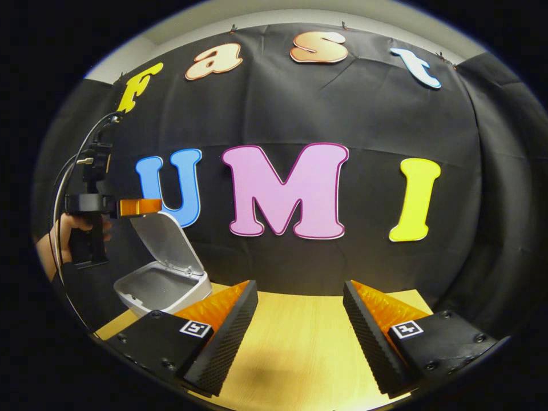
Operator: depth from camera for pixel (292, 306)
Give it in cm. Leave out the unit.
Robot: 59.3
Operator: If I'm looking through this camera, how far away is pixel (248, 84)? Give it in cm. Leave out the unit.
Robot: 45.1
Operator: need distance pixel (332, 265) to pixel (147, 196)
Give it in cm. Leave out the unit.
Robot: 75.4
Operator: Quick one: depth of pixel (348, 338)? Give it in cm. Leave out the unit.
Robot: 38.6
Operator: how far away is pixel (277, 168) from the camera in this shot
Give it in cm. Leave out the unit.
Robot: 49.9
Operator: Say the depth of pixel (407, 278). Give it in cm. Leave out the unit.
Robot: 52.8
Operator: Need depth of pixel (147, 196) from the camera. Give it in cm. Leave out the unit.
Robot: 59.3
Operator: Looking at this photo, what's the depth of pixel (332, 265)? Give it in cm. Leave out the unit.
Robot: 56.7
